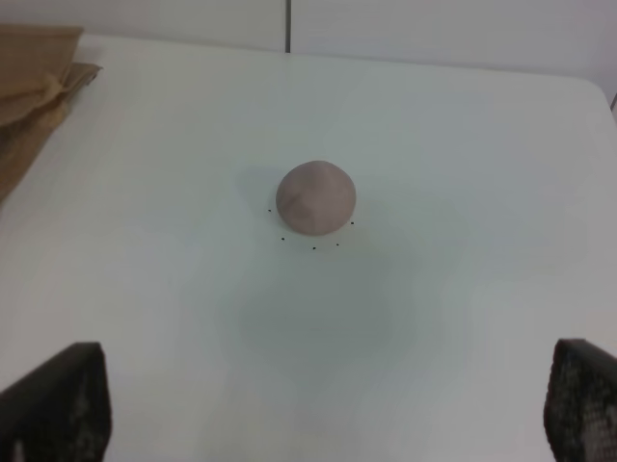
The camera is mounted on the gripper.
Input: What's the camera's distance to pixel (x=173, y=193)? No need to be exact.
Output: 54 centimetres
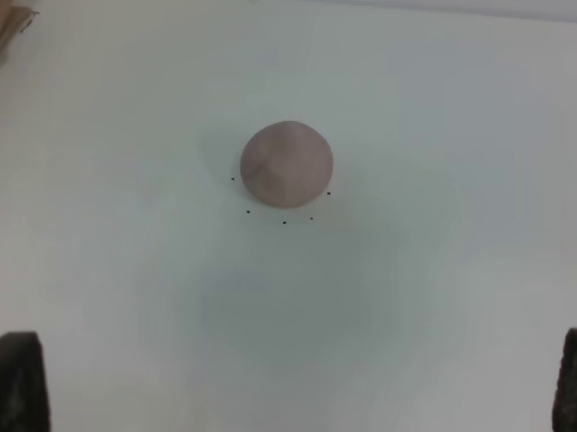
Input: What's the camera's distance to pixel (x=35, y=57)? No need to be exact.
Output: 62 centimetres
